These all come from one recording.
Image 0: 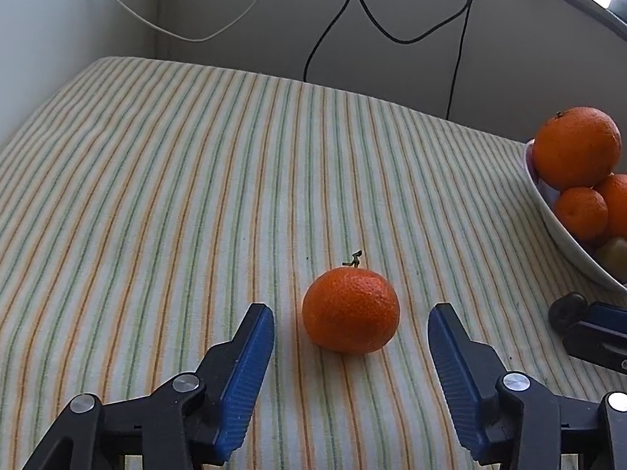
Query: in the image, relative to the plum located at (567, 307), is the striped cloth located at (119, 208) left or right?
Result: Left.
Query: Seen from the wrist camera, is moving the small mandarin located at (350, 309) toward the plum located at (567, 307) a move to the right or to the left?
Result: Right.
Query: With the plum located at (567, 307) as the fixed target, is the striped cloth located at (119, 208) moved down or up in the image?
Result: Down.
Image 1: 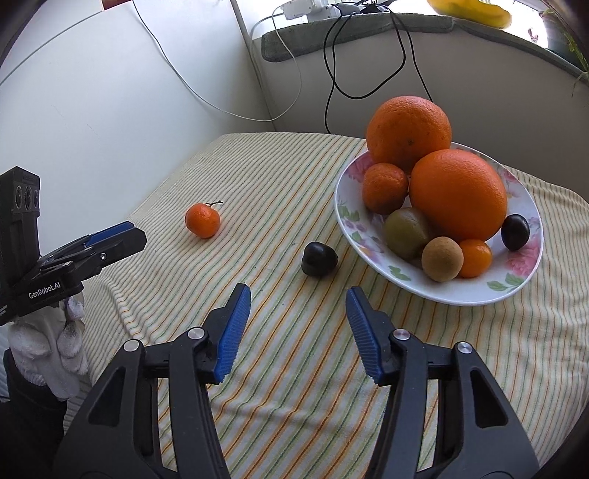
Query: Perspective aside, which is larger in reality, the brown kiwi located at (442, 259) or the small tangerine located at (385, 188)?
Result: The small tangerine.
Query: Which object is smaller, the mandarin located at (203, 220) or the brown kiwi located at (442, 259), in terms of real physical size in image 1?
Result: The brown kiwi.
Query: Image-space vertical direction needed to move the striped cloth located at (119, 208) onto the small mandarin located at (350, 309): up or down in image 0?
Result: Down.
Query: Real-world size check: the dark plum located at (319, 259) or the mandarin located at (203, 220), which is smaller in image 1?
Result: The dark plum.
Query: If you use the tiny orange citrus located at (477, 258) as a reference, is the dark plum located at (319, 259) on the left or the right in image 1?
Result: Left.
